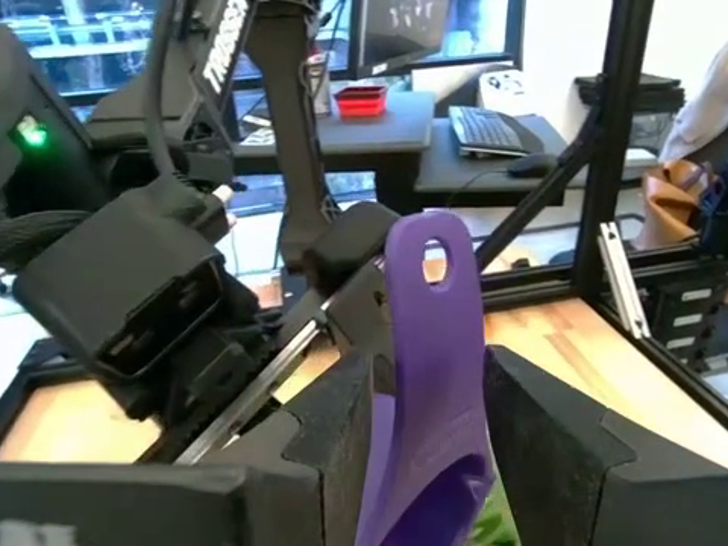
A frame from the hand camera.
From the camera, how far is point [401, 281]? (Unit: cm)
Roughly 10.5 cm.
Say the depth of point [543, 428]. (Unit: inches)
Roughly 2.9 in.
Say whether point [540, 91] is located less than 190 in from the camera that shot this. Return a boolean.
True
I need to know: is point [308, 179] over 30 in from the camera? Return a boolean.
False
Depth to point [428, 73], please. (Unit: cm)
Roughly 337.6 cm.
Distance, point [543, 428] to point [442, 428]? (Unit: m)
Roughly 0.045 m.
